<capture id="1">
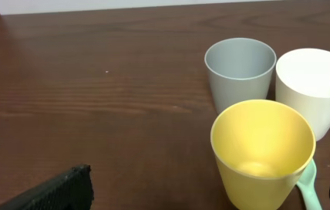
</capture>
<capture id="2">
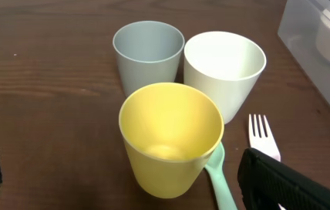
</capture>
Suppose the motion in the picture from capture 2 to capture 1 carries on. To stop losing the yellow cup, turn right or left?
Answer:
Right
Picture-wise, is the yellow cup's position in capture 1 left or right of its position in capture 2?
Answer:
Right
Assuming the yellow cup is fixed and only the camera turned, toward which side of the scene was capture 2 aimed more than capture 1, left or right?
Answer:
Right
